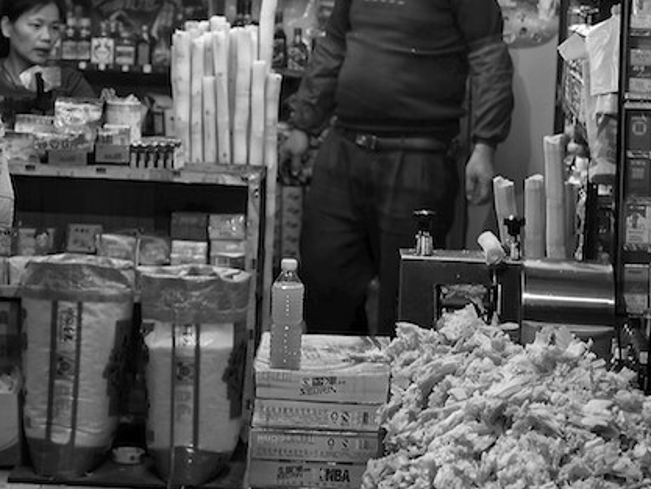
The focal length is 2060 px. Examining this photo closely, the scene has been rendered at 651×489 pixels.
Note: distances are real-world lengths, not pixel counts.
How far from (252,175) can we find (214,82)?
1.27 ft

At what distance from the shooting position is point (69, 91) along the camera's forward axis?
8.40 m

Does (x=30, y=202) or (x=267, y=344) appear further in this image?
(x=30, y=202)

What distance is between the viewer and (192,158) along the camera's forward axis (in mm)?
7588

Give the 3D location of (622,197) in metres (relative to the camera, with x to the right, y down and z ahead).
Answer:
(0.87, -0.14, 6.19)

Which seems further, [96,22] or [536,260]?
[96,22]

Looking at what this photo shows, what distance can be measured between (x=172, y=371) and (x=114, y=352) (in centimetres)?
23

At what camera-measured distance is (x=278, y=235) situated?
9142 mm

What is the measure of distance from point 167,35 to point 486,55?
1.76 meters

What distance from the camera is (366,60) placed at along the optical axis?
327 inches

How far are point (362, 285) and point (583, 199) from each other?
1.50 m

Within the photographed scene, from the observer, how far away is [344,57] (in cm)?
847

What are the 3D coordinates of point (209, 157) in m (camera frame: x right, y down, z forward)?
(-0.43, -0.32, 7.58)

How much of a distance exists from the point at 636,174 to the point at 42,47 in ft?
9.51

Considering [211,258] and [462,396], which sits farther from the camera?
[211,258]

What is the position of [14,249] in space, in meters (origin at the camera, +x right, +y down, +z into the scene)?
(-1.14, 0.02, 7.53)

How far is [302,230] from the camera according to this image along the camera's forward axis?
27.8ft

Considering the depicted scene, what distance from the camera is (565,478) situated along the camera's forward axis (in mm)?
4725

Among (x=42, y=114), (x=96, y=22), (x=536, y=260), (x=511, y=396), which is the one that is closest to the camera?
(x=511, y=396)

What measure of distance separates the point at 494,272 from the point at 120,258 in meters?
1.57

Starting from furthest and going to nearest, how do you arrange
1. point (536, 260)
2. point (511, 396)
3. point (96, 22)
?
1. point (96, 22)
2. point (536, 260)
3. point (511, 396)

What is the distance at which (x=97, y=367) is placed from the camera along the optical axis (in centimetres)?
703

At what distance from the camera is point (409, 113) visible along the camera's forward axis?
8287 millimetres
